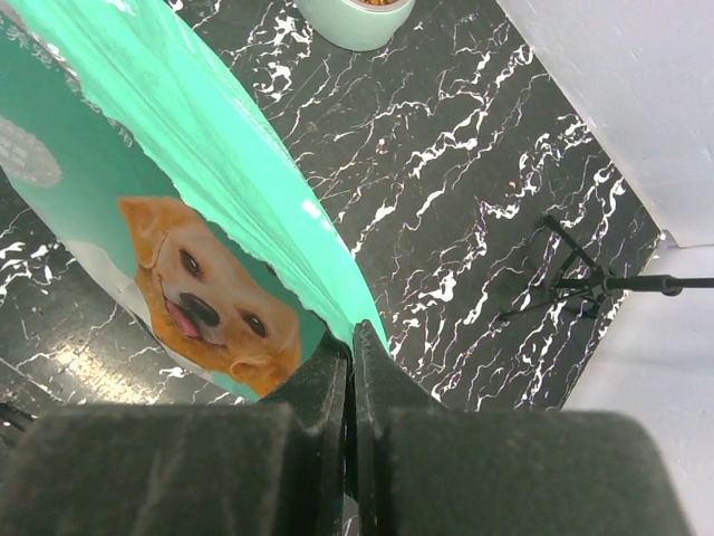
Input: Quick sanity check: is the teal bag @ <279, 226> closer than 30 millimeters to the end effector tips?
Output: No.
